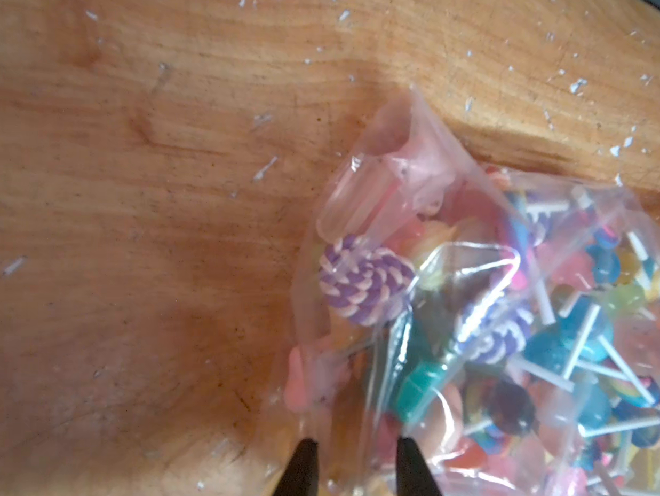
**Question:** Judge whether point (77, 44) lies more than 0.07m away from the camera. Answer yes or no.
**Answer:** yes

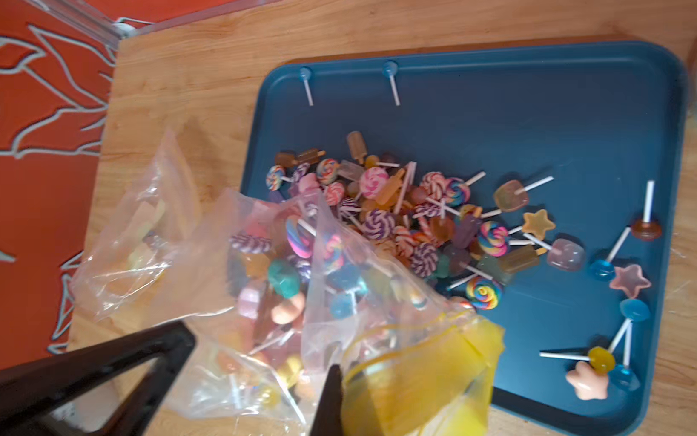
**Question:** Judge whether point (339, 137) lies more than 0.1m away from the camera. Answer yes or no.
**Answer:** yes

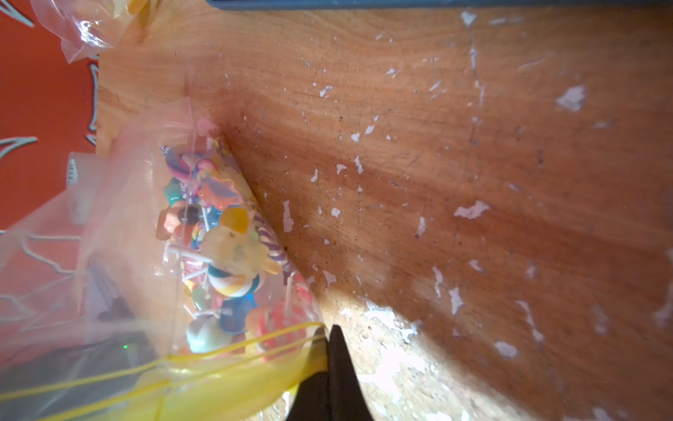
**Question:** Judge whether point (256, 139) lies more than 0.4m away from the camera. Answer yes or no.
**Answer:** no

